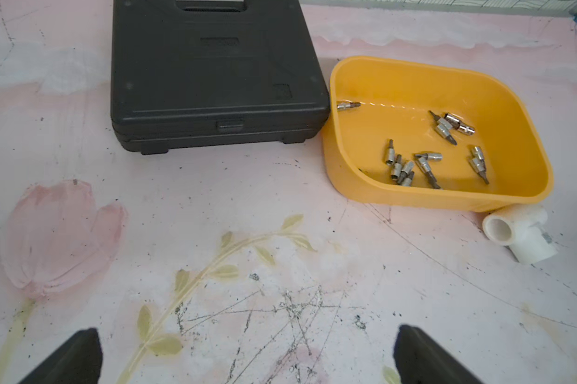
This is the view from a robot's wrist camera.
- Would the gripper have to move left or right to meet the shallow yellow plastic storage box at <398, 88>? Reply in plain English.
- Compared with the jaws, the shallow yellow plastic storage box at <398, 88> is off to the right.
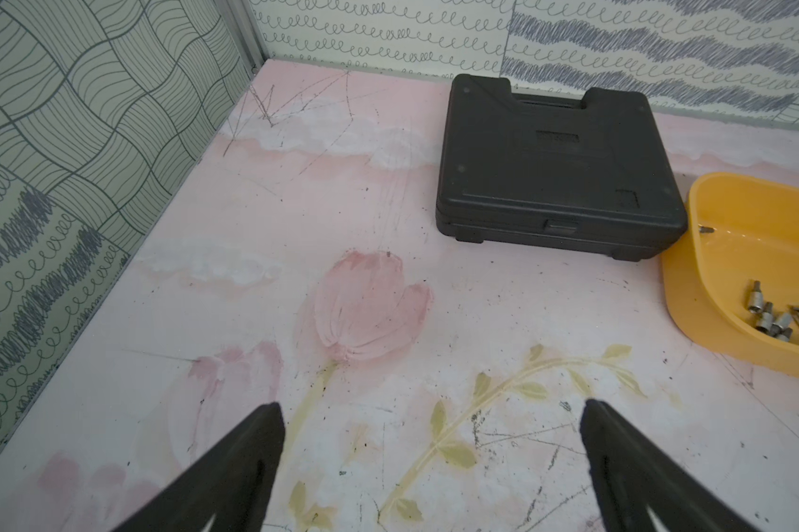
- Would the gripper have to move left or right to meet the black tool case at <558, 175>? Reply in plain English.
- Compared with the jaws, the black tool case at <558, 175> is off to the right.
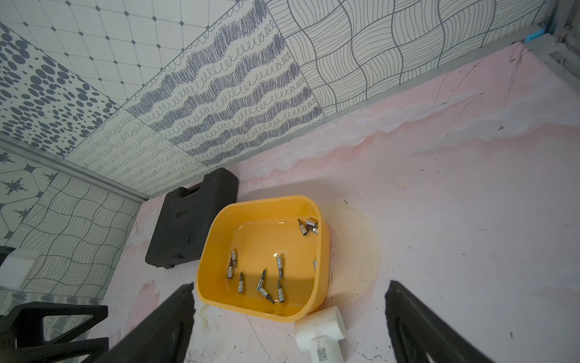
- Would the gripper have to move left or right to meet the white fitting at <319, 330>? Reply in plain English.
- Compared with the jaws, the white fitting at <319, 330> is off to the right.
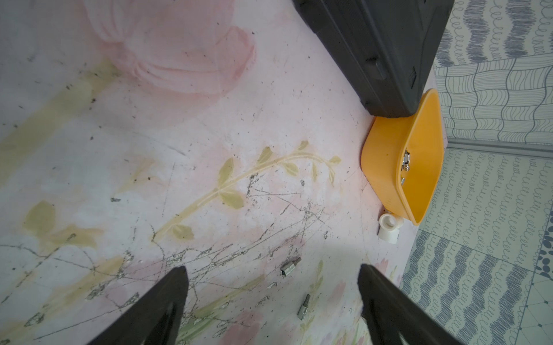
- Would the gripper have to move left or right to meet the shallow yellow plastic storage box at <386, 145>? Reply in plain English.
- Compared with the jaws, the shallow yellow plastic storage box at <386, 145> is off to the right.
